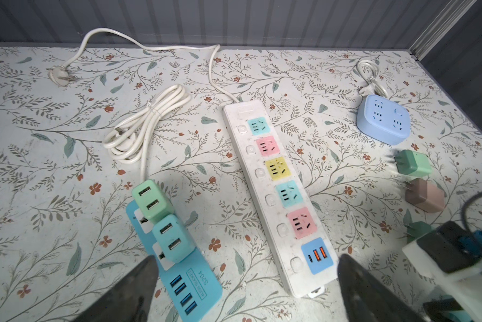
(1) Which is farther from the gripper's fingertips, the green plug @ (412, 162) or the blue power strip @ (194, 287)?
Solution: The green plug.
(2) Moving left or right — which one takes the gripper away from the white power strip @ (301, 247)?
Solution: Left.
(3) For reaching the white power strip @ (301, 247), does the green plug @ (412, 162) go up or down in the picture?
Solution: Down.
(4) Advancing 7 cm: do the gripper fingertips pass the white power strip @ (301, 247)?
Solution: No.
